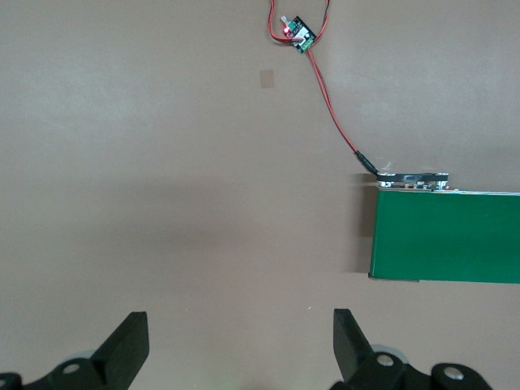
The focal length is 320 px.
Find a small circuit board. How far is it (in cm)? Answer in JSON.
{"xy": [296, 28], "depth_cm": 51.2}
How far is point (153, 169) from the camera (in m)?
0.586
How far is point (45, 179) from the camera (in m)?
0.604
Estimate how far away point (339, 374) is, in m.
0.647
